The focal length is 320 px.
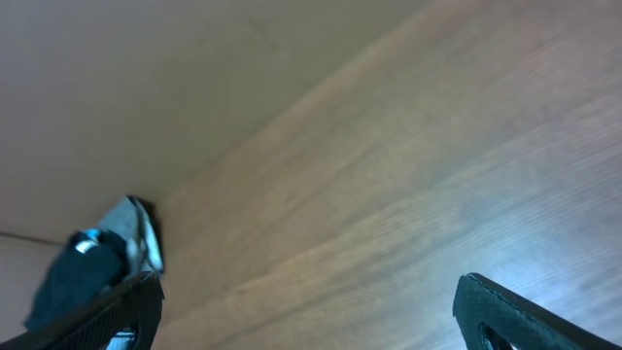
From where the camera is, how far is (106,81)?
0.615 meters

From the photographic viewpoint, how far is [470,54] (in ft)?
1.576

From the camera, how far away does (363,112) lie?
22.26 inches

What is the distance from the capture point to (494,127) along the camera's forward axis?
40.0cm

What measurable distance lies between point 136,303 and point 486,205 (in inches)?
14.77

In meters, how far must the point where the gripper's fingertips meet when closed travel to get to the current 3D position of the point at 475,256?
0.313

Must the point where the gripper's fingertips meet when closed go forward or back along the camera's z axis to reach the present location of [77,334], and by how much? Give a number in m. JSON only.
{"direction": "back", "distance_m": 0.033}

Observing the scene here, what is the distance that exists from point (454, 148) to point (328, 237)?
0.714 ft

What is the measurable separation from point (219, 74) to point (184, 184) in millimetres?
350

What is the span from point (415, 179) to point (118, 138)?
25.65 inches

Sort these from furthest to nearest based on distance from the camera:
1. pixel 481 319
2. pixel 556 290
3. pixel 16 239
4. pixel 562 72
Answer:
pixel 16 239, pixel 562 72, pixel 556 290, pixel 481 319

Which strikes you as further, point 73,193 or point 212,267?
point 73,193

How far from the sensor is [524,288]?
0.993 ft

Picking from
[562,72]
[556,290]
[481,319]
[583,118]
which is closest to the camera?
[481,319]

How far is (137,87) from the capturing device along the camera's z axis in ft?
2.082

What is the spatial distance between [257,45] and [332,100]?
184mm

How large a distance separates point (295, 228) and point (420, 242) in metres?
0.212

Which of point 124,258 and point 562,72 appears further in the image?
point 124,258

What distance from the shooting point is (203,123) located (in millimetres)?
726

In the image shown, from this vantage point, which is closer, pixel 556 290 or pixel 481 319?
pixel 481 319

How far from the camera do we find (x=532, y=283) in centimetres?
30.1

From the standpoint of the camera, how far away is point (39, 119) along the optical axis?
0.647 m

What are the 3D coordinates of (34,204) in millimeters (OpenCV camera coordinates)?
(-714, 81, 813)

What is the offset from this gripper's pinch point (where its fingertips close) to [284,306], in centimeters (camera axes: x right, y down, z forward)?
(-3.5, 16.2, 37.0)

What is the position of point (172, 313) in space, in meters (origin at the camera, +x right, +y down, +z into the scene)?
(-0.270, 0.278, 0.622)

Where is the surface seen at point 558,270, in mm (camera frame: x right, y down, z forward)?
(235, 91, 293)

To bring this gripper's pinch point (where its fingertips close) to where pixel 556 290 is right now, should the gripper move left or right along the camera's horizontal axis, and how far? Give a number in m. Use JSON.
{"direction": "right", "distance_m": 0.229}
